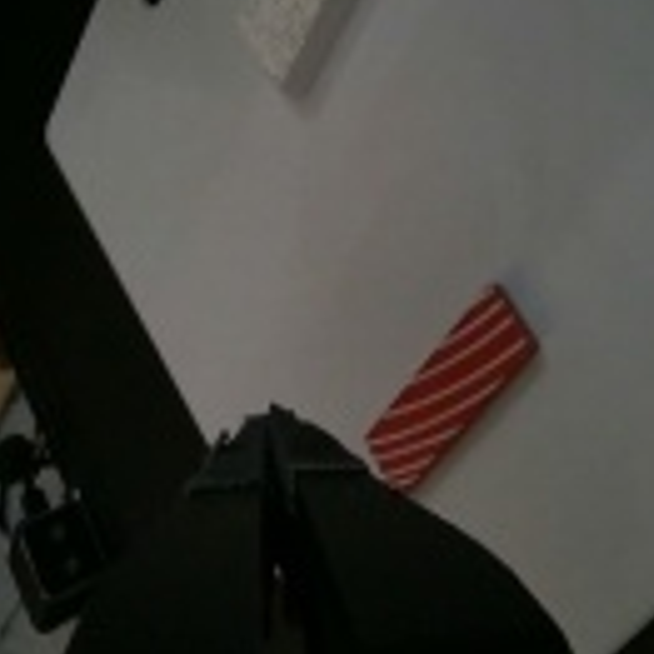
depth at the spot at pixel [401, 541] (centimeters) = 9.5
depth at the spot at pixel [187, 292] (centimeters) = 42.0
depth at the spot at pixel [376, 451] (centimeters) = 33.6
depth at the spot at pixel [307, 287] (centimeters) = 37.4
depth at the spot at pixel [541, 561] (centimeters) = 30.8
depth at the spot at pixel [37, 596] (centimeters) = 38.4
